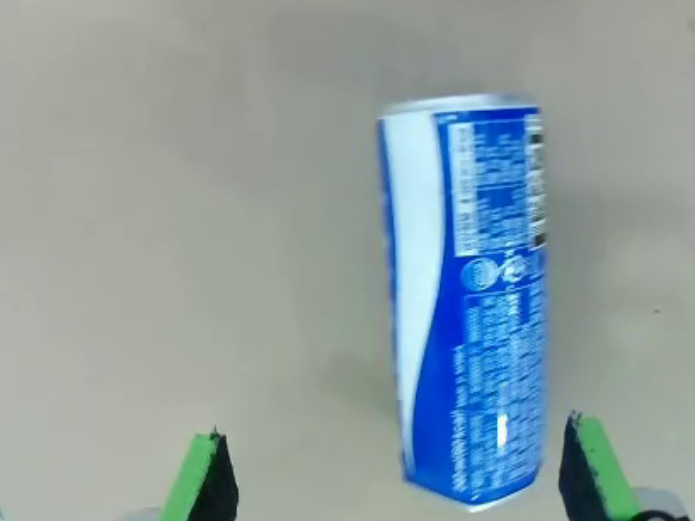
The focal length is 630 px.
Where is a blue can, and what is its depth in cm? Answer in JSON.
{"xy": [464, 176], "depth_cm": 17.8}
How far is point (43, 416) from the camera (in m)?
0.288
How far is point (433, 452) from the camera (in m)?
0.203
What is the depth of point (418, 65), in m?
0.221
